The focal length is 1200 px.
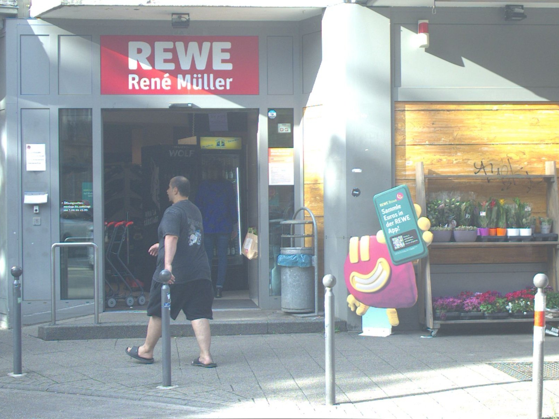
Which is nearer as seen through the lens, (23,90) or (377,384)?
(377,384)

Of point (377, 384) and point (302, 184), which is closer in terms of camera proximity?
point (377, 384)

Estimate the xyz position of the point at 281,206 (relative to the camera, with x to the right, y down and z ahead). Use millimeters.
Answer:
(27, -34, 13796)

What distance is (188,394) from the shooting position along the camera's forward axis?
9.46 m

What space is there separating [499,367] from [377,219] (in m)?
2.71

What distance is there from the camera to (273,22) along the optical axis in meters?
13.7

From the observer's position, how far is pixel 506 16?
12818mm

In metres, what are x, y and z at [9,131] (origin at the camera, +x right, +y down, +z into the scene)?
(-3.09, -0.89, 13.71)

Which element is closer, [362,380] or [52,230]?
[362,380]

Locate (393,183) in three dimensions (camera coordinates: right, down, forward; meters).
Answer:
(1.20, -0.27, 12.68)

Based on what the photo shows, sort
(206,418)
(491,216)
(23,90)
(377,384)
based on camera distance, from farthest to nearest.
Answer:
(23,90)
(491,216)
(377,384)
(206,418)

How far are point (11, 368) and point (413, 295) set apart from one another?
4129 millimetres

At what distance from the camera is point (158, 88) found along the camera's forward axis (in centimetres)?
1360

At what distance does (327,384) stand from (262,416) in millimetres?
1261

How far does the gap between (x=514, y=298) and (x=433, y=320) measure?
2.97 feet

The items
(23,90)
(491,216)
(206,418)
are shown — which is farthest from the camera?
(23,90)

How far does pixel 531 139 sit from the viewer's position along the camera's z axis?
12912 mm

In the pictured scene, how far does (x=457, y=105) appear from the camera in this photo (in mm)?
12825

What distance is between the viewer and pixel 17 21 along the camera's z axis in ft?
44.1

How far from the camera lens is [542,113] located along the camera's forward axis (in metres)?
12.9

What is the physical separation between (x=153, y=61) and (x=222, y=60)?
78 centimetres

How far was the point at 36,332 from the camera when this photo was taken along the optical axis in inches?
512

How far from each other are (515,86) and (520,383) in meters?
4.31
